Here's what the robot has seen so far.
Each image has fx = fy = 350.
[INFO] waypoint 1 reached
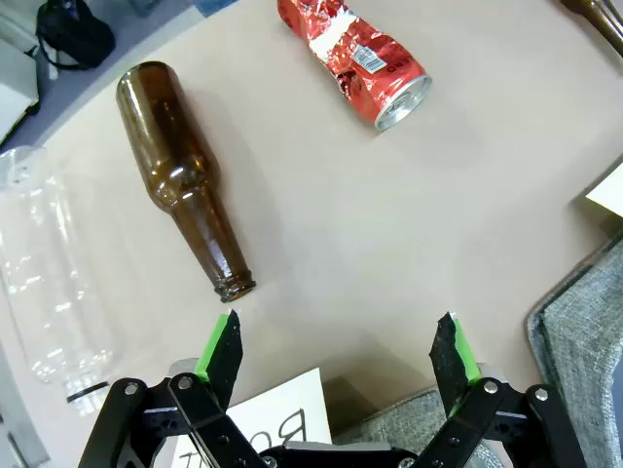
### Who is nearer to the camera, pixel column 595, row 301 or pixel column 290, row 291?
It's pixel column 595, row 301.

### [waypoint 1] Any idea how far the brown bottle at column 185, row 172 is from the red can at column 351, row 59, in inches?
I get 5.2 in.

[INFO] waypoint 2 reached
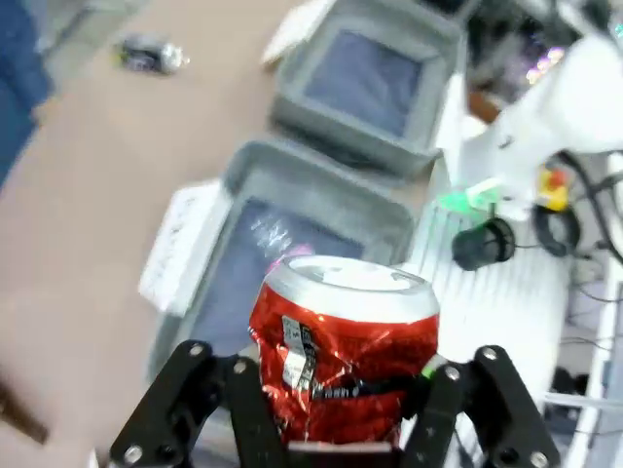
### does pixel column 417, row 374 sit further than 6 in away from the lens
no

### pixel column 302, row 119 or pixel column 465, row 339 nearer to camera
Pixel column 302, row 119 is in front.

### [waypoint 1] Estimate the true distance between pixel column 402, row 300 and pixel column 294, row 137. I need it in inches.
It's about 5.5 in.

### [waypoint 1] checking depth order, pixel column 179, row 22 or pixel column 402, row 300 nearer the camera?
Pixel column 402, row 300 is nearer.

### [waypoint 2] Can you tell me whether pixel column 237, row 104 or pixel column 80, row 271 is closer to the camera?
Pixel column 80, row 271 is closest.

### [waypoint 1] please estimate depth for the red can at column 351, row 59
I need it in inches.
Its depth is about 8.3 in.

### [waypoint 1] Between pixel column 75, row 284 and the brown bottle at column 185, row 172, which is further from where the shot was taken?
It would be pixel column 75, row 284.

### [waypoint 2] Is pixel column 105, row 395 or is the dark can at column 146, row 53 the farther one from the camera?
The dark can at column 146, row 53 is the farther one.

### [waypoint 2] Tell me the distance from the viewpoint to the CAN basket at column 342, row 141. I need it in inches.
Around 16.9 in.

